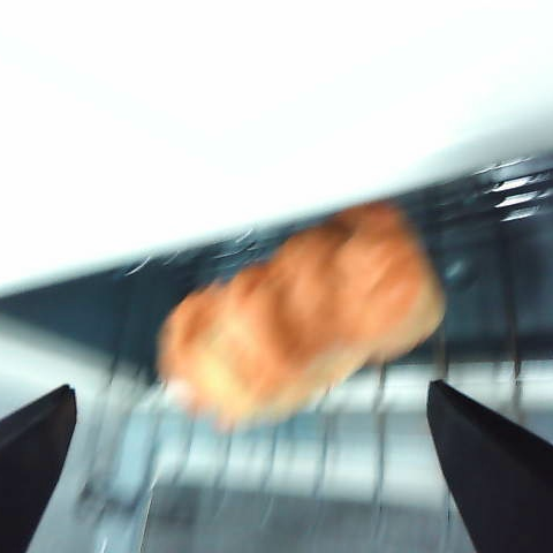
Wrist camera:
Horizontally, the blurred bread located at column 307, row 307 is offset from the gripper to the right.
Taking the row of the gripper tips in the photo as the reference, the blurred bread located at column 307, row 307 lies above it.
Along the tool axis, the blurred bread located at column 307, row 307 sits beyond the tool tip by 4.1 cm.
